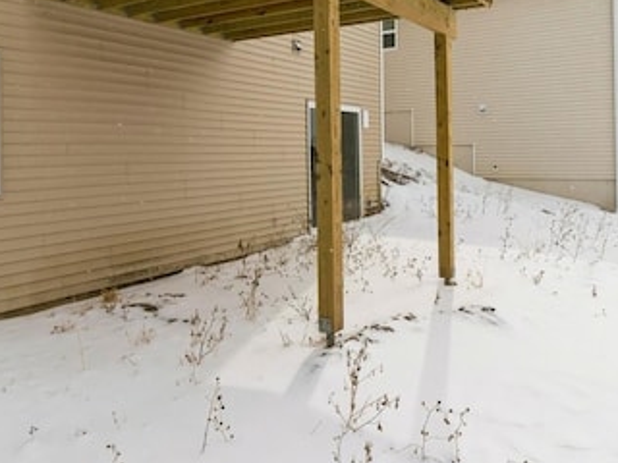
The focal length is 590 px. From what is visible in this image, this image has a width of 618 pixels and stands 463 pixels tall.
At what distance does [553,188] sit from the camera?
52.8 feet

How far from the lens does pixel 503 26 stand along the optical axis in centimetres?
1639

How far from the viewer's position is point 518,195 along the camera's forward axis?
1540cm

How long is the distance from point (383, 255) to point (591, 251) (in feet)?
13.0

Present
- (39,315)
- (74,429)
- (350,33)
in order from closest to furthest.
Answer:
1. (74,429)
2. (39,315)
3. (350,33)

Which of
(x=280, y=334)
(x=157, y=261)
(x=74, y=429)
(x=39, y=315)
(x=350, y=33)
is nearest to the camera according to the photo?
(x=74, y=429)

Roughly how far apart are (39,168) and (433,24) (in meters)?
4.78

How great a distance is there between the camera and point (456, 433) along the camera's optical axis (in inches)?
138

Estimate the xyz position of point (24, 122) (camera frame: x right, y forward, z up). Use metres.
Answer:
(-2.99, 6.24, 1.16)

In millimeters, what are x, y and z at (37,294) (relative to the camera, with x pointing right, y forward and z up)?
(-2913, 6537, -656)

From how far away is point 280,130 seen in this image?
9.91m

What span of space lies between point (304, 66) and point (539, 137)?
881 centimetres

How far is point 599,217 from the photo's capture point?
1379cm

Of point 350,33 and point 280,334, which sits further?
point 350,33

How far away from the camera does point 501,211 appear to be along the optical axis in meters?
12.6

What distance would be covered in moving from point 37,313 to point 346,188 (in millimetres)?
6341

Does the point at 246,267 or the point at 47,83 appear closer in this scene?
the point at 47,83

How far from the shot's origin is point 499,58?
1652cm

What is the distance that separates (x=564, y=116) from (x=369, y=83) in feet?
22.4

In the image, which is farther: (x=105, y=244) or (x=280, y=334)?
(x=105, y=244)

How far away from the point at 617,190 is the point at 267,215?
405 inches

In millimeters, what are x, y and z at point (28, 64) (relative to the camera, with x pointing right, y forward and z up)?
(-2972, 6240, 1785)

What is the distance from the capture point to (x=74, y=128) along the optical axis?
22.2 feet
